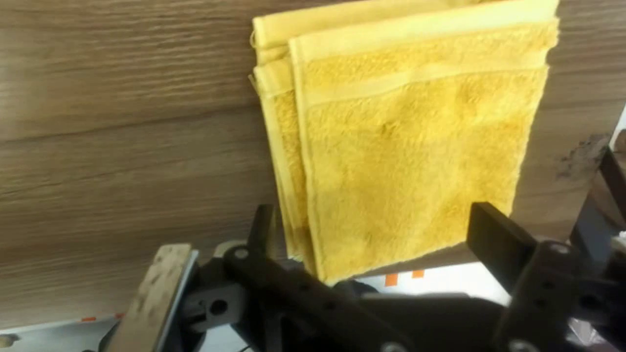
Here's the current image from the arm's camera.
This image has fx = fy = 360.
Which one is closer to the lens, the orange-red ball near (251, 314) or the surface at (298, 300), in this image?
I don't see an orange-red ball.
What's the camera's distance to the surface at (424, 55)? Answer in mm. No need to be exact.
203 millimetres
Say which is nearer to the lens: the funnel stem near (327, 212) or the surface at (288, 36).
I don't see the funnel stem anywhere in the frame.
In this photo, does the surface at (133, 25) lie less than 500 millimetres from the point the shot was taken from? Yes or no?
Yes
